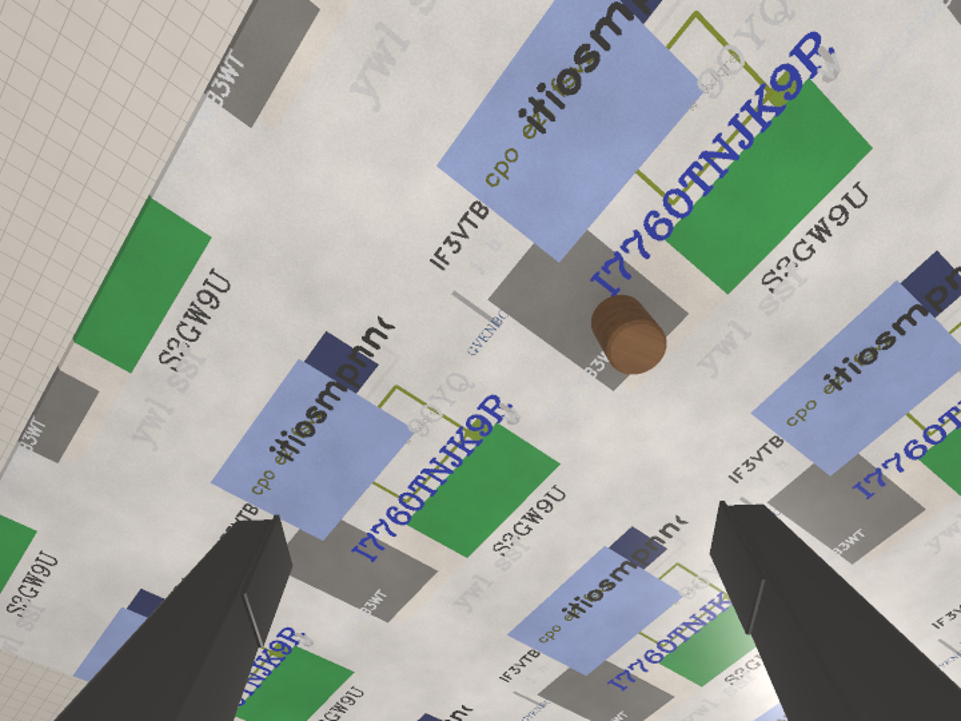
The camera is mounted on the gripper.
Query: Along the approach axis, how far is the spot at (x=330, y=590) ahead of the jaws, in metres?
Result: 0.135 m
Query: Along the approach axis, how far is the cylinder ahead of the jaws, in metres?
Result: 0.117 m
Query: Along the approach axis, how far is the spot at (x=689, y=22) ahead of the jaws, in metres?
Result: 0.151 m
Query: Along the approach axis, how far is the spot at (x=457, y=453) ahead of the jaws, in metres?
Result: 0.141 m
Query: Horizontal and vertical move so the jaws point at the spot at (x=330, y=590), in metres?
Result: left: 0.081 m; down: 0.172 m
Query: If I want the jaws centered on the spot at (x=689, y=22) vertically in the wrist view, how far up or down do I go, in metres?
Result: up: 0.084 m
